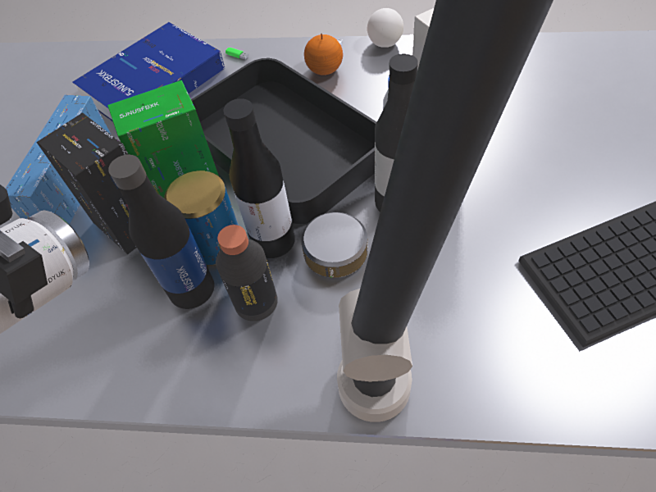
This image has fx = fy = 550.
1. which of the bottle at <162, 236> and the ball at <384, 27> does the camera see from farther away
ball
2. What's the range from the camera to the book at <151, 67>? Report lengths in centimeters. Number only.
91.8
3. I'd like to know which is nearer the camera: the spot at pixel <233, 110> or the spot at pixel <181, 306>.
spot at pixel <233, 110>
4. What's the camera's distance to the spot at pixel <241, 284>? Report lengths in centimeters. Number only.
60.1
